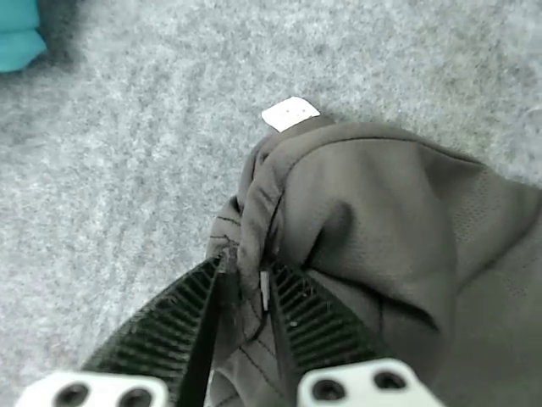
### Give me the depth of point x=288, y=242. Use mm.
Estimated at 128 mm.

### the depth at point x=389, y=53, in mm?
138 mm from the camera.

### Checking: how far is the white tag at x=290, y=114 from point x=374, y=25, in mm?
Roughly 44 mm.

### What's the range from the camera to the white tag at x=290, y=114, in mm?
The white tag at x=290, y=114 sits about 137 mm away.

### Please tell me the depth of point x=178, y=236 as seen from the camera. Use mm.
The camera is 141 mm from point x=178, y=236.

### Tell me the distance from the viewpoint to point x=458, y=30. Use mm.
138 mm or so.

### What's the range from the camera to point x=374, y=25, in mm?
Roughly 137 mm.

